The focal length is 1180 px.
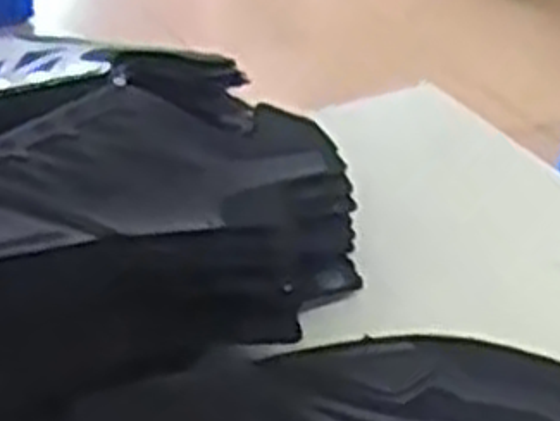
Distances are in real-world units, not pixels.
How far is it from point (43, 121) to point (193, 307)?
11.5 cm

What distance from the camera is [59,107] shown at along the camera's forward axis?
1.850 ft

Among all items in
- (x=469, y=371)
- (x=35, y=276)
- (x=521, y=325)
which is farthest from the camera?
(x=521, y=325)

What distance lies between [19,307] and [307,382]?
0.125 meters

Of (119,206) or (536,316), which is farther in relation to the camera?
(536,316)

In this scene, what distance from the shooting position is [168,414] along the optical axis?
1.566 feet

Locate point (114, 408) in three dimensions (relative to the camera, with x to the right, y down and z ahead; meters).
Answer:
(-0.067, 0.080, 0.476)

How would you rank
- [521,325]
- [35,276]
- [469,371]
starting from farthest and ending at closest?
[521,325] > [469,371] > [35,276]

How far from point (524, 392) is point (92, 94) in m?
0.247

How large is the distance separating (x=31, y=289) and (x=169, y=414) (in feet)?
0.254

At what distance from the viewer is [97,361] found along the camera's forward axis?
506mm

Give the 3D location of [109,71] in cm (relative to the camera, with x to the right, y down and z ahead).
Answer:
(-8.7, -7.1, 60.0)

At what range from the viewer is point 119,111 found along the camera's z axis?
1.875 ft

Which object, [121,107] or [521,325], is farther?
[521,325]

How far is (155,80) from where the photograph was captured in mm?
628

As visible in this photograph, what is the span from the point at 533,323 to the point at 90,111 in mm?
359

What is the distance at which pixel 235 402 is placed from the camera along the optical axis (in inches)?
19.18

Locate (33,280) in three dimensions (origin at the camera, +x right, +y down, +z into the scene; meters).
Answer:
(-0.102, 0.029, 0.485)

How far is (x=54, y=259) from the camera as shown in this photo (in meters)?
0.486

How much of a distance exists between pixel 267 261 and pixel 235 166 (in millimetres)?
54

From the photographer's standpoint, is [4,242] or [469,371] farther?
[469,371]

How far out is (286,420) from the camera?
485 millimetres

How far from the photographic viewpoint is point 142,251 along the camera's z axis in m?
0.505
